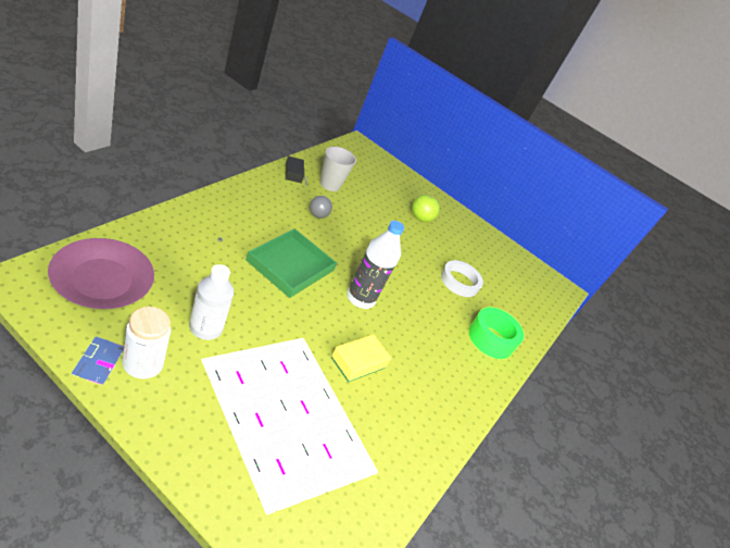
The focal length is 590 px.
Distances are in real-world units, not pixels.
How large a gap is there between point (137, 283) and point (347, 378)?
1.434 feet

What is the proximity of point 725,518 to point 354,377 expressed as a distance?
2.072 metres

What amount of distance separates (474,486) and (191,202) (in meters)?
1.409

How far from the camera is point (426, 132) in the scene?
172.6 centimetres

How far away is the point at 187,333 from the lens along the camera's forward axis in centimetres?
106.4

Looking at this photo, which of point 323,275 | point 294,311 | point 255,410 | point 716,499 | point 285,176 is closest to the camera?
point 255,410

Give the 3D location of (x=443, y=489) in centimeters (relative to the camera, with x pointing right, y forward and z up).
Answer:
(13.5, 102.5, -37.1)

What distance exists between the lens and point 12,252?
6.812ft

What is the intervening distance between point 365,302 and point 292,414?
334 millimetres

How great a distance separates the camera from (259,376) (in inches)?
41.43

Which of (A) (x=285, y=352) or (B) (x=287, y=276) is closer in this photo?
(A) (x=285, y=352)

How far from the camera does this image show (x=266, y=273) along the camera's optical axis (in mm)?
1233

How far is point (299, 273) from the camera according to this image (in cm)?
128.3

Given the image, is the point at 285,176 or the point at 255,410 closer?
the point at 255,410

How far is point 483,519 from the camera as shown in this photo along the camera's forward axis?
200.3 cm

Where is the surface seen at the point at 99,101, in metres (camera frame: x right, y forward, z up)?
(-1.156, 2.500, 0.750)

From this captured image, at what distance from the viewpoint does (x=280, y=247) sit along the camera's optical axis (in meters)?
1.323
